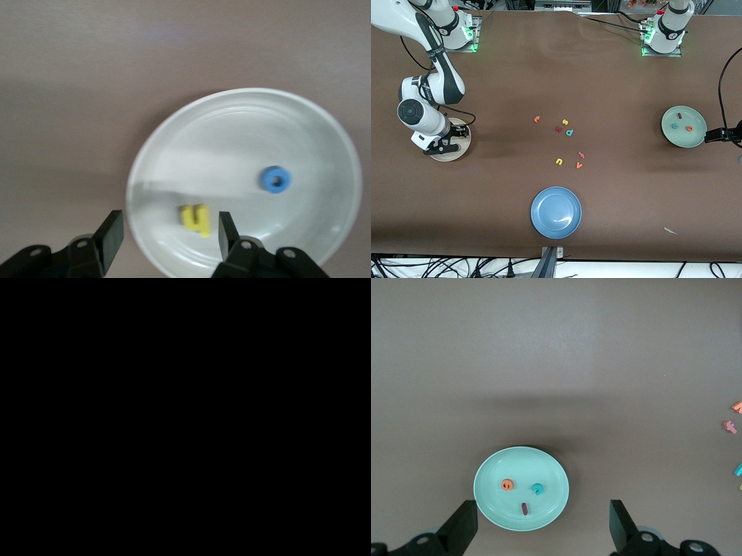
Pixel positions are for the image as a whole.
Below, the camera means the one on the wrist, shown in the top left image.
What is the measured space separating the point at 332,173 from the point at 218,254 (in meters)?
0.134

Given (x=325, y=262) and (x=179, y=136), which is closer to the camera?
(x=179, y=136)

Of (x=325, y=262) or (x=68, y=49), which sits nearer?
(x=68, y=49)

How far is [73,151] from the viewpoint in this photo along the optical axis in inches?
8.09

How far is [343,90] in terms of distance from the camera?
7.62 inches

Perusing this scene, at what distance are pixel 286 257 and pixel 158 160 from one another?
12.3 cm

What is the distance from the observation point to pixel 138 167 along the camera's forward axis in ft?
0.606

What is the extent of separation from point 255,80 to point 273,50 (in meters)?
0.028

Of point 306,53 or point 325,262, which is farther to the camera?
point 325,262

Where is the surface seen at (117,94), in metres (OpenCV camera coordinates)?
(-0.059, -0.039, 0.192)

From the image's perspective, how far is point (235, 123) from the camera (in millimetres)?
194

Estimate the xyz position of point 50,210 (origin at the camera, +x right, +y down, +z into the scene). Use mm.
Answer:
(-136, 70, 221)

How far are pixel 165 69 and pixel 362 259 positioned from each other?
11.13 inches

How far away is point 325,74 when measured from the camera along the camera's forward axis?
0.624 feet

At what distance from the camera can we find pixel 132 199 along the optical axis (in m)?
0.194

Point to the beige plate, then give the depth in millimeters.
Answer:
(243, 145), 201 millimeters

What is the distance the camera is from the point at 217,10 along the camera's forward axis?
6.95 inches

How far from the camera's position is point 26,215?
22.2 cm
